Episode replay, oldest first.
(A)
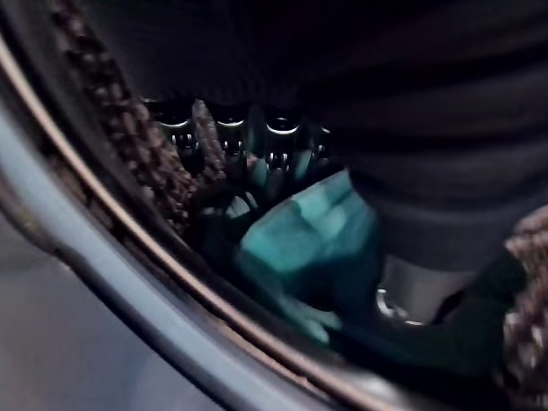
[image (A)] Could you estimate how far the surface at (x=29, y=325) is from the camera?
It's roughly 0.065 m from the lens.

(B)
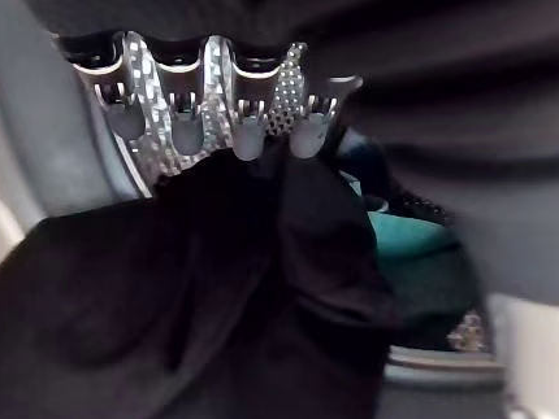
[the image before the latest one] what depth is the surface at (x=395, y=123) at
I'd estimate 0.065 m.

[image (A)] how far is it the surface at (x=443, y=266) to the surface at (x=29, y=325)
That's roughly 0.108 m.

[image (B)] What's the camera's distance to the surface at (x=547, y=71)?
Estimated at 0.045 m.

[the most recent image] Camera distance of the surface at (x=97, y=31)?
It's 0.073 m away.

